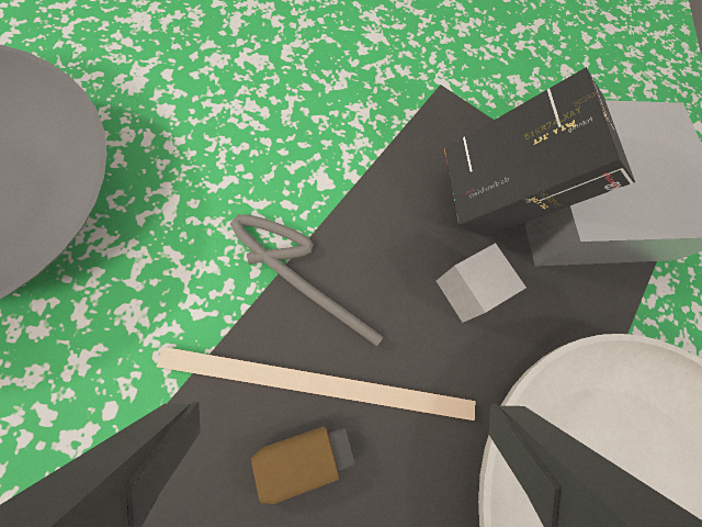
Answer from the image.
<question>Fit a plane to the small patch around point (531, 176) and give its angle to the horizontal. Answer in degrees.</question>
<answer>Approx. 54 degrees.</answer>
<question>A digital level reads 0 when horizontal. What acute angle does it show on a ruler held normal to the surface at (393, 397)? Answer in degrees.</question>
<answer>Approx. 90 degrees.</answer>
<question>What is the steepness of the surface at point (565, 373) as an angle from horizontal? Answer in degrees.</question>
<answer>Approx. 28 degrees.</answer>
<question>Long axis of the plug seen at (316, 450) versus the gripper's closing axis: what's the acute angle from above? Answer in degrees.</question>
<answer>Approx. 18 degrees.</answer>
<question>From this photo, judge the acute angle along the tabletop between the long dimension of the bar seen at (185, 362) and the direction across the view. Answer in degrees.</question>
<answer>Approx. 9 degrees.</answer>
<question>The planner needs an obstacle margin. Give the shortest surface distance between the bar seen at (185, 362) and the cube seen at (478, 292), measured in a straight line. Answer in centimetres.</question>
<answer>Approx. 4.4 centimetres.</answer>
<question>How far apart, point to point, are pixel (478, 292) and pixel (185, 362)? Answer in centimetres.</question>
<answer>Approx. 16.2 centimetres.</answer>
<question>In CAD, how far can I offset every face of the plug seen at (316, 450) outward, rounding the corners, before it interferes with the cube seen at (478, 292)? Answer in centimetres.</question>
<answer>Approx. 9.3 centimetres.</answer>
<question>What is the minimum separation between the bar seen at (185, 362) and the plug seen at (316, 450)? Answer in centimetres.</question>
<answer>Approx. 1.4 centimetres.</answer>
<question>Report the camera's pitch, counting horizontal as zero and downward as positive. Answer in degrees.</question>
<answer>Approx. 69 degrees.</answer>
